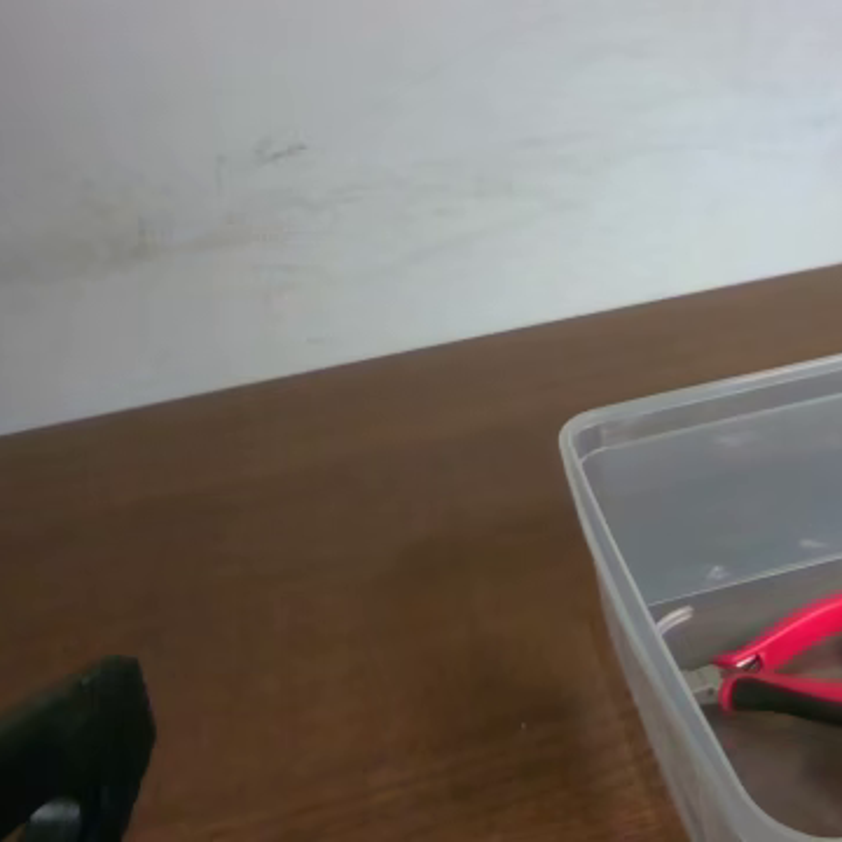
Sideways move to line up with the container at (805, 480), please. In centimeters, please. right 12.4
The pliers are on the left or the right of the end effector? right
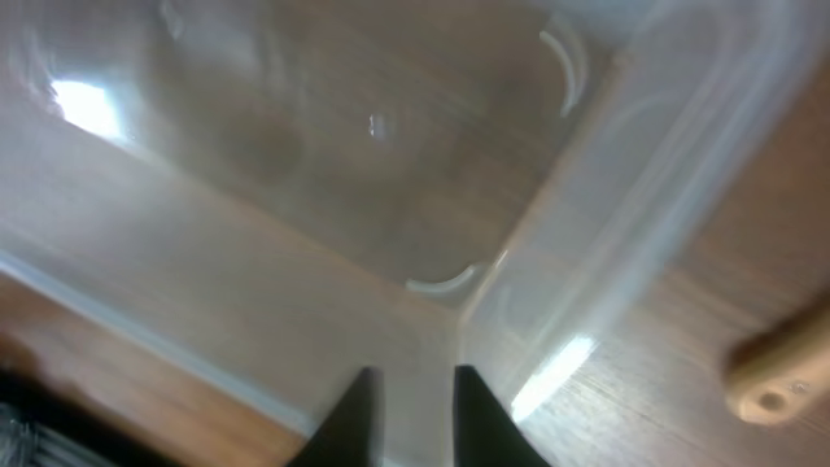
Sideways move to line up with the wooden tool handle, please. In centimeters, please. right 17.7
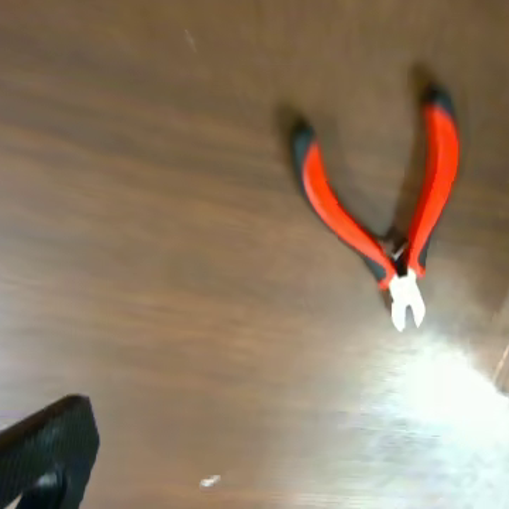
Sideways move to line up with the pliers, please. In centimeters, please. right 3.8
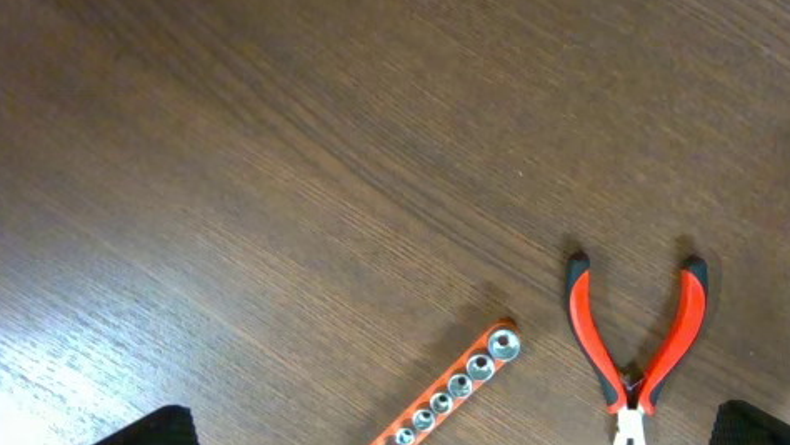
Sideways move to line up with the pliers, please. In centimeters, please. right 8.8
